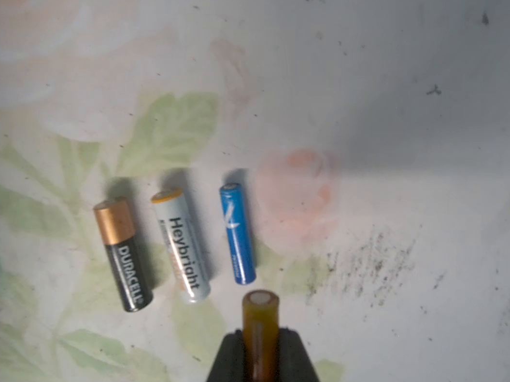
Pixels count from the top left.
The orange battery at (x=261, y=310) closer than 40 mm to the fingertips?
Yes.
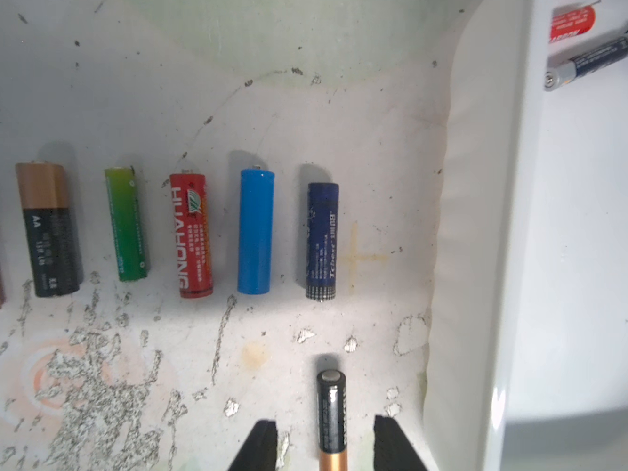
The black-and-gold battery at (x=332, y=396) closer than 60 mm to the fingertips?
Yes.
